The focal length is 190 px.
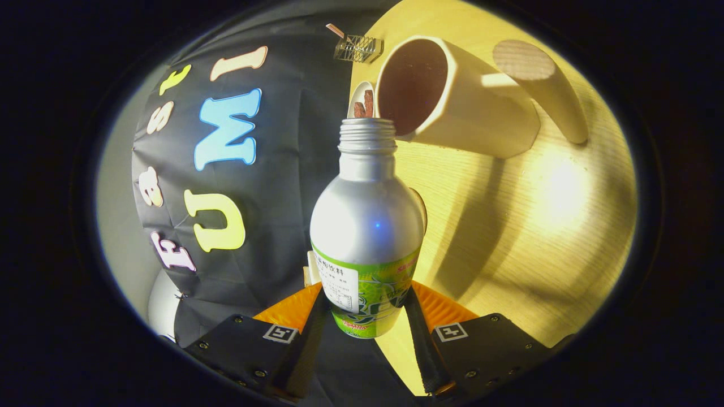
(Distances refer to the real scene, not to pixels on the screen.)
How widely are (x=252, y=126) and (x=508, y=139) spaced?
2.346ft

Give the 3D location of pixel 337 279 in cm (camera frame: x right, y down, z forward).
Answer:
(-1.5, 4.1, 9.0)

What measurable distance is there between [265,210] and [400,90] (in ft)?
2.156

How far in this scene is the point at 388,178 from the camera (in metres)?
0.086

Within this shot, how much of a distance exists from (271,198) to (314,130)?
31.9 cm

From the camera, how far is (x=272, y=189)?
1.977 ft

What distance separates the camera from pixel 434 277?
0.240 metres

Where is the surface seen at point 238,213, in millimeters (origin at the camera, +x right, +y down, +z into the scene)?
(-490, 14, 583)

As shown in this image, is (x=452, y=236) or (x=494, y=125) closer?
(x=494, y=125)

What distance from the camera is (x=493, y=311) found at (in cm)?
14.3

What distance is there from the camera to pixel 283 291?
74.3 cm

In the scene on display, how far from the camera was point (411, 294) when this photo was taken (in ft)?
0.395

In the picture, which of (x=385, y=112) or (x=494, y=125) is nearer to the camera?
(x=494, y=125)

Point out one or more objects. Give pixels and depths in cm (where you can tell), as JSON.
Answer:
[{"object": "bottle", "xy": [367, 226], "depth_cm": 7.8}, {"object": "small pale bowl", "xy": [360, 98], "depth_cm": 38.3}, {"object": "cup", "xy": [459, 96], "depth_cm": 5.3}, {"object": "coaster", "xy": [422, 207]}, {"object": "tabletop", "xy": [509, 237], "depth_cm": 13.4}, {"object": "small wire-mesh basket", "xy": [356, 48]}]

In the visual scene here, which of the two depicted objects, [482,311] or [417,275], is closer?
[482,311]

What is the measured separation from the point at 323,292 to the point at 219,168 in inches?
27.43

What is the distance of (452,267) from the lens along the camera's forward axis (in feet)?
0.676

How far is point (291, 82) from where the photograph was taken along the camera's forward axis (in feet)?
1.559
